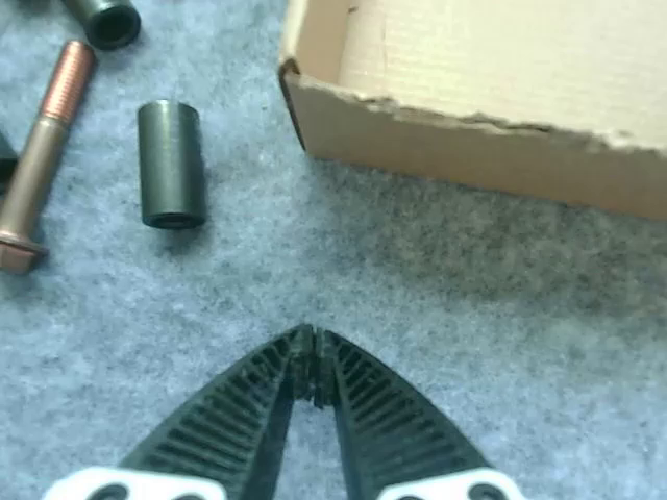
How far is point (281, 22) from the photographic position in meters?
0.155

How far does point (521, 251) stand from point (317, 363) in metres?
0.070

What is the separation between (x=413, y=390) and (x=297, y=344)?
3.2 centimetres

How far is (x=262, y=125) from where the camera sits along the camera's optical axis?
149mm

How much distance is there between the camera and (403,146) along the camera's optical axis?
4.69 inches

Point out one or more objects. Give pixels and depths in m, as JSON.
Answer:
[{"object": "bolt", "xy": [42, 146], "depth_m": 0.141}, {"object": "sleeve", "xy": [172, 160], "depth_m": 0.133}]

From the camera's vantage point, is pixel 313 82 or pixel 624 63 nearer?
pixel 313 82

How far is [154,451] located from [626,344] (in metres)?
0.128

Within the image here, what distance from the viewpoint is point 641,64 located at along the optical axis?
149 millimetres

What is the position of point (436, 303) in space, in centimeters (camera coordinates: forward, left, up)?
(14.0, -2.7, -1.6)

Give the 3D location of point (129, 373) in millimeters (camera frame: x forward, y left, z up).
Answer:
(138, 63, -36)

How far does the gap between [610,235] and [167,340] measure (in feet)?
0.446

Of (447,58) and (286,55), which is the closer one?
(286,55)

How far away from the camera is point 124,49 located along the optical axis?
15.4cm

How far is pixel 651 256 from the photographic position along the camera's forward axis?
0.462 feet

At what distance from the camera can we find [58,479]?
0.439 feet

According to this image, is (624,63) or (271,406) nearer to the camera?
(271,406)

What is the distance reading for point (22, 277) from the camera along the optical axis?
14.3 centimetres
